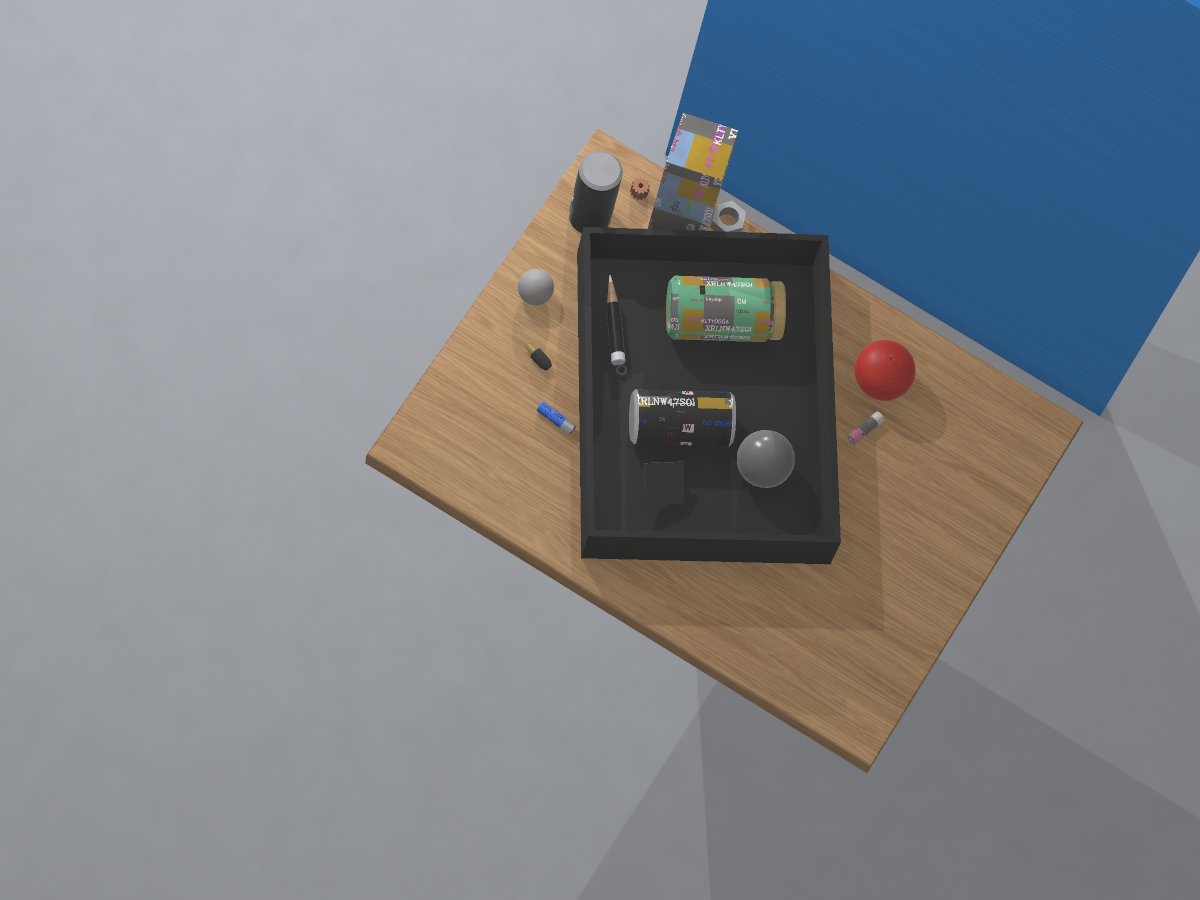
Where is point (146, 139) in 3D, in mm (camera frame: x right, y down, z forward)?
(-642, -440, 5383)

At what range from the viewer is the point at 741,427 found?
15.098 feet

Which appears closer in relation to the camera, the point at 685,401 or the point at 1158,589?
the point at 685,401

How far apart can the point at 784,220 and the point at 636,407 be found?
0.965 metres

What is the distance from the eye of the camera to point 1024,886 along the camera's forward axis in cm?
510.9

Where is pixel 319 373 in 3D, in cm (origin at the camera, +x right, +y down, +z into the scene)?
(-38.9, -10.6, 527.7)

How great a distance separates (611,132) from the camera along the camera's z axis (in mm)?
5467

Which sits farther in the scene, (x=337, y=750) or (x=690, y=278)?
(x=337, y=750)

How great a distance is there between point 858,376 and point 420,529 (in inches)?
33.33

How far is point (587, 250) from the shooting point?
4588 millimetres

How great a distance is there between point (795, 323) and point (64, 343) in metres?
1.144

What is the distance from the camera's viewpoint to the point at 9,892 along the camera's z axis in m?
4.955

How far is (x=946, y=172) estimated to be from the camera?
5062mm

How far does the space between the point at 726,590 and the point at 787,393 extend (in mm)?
268

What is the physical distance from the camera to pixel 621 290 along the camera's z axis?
4.653 metres

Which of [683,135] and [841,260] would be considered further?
[841,260]

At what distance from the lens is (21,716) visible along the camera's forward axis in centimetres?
504.6
